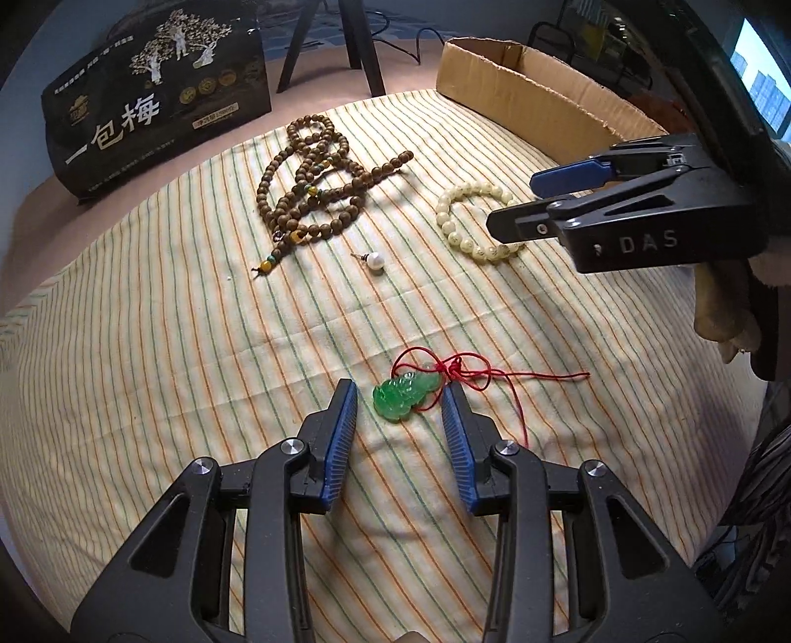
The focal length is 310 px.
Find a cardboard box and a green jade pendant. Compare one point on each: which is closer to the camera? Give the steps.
Cardboard box: at (512, 83), depth: about 18.3 cm
Green jade pendant: at (405, 391), depth: about 12.4 cm
Comparison: 12.4 < 18.3
Answer: green jade pendant
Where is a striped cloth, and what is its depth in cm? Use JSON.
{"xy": [149, 358], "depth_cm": 11.9}
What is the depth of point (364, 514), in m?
0.103
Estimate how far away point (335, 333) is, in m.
0.136
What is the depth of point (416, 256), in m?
0.157
